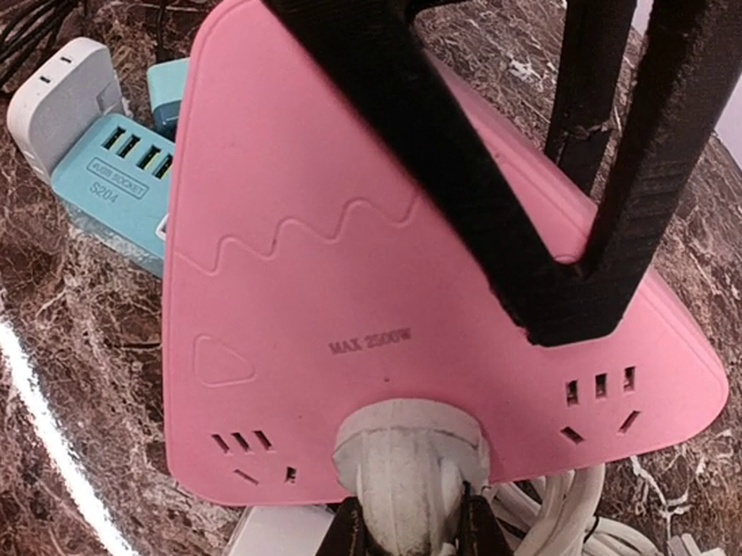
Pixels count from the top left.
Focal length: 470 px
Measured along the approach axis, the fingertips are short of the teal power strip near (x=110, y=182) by 10.5 cm.
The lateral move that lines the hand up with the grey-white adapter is 14.3 cm to the left.
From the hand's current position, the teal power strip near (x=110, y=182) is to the left.
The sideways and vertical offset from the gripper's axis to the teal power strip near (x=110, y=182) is 12.9 cm to the left and 5.4 cm up.
